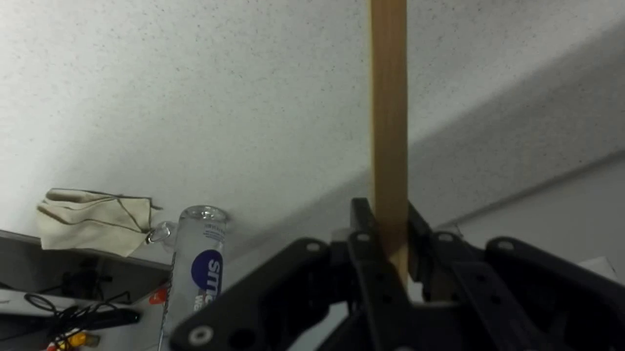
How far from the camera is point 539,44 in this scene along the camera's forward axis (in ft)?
1.136

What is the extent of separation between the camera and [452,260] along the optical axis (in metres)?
0.109

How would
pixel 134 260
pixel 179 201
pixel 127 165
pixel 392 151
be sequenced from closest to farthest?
pixel 392 151 < pixel 127 165 < pixel 179 201 < pixel 134 260

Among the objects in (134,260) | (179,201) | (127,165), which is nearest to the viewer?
(127,165)

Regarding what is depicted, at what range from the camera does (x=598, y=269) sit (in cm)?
31.4

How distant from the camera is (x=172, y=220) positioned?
0.582 metres

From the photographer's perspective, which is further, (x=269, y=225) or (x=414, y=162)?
(x=269, y=225)

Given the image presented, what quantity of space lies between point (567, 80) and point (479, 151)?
109mm

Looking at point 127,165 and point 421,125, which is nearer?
point 421,125

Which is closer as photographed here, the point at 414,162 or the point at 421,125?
the point at 421,125

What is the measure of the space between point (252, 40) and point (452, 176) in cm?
27.8

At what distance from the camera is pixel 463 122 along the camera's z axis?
420 millimetres

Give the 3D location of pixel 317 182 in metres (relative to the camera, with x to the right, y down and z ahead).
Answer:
(0.005, 0.009, 0.517)

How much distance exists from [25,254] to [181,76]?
556 mm

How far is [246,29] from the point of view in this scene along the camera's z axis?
0.316 metres

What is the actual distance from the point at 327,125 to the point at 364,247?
31.4 cm

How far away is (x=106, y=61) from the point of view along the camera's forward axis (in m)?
0.333

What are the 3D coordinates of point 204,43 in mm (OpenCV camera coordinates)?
(-99, -121, 324)

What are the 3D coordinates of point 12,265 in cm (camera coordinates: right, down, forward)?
(-58.3, 17.4, 69.4)

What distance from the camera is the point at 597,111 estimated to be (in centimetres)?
35.0

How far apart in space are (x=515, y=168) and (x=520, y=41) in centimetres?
13.1

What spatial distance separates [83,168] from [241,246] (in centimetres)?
29.8

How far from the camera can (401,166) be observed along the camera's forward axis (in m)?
0.137
